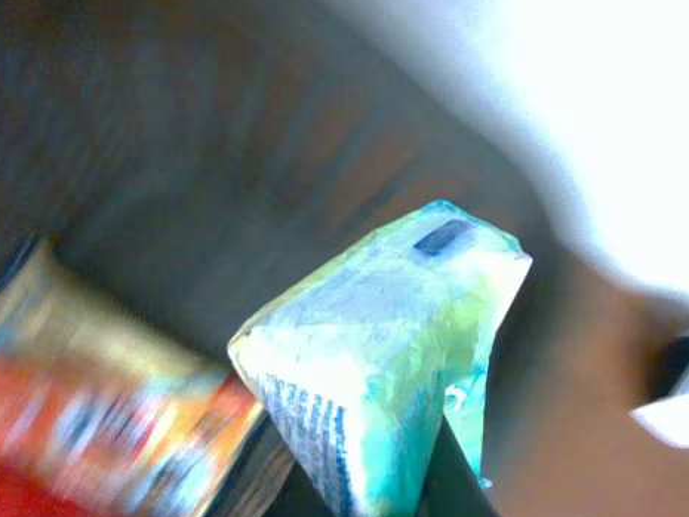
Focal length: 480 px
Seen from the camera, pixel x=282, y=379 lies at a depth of 72 mm.
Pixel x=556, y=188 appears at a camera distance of 520 mm.
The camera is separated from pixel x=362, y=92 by 470 mm.
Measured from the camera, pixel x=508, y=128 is 512 mm away.
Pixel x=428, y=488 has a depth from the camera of 63 mm.
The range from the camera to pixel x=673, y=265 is 551 mm.
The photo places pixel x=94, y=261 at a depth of 394 mm.
